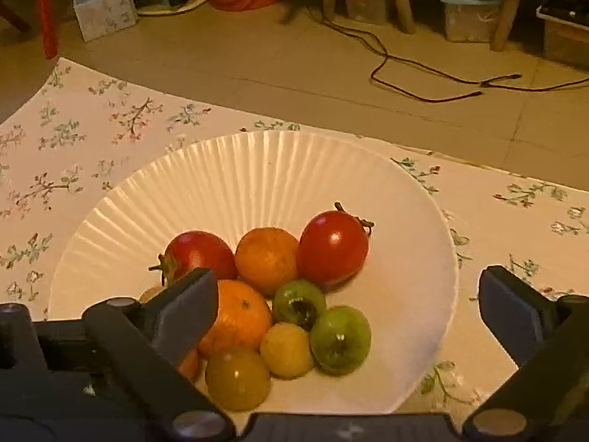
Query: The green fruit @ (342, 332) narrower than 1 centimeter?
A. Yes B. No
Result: B
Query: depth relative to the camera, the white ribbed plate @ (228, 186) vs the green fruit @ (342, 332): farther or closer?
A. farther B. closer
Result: A
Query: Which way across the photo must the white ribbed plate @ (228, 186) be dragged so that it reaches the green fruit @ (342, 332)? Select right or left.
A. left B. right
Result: B
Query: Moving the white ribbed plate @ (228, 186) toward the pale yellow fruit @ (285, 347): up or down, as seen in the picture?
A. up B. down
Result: B
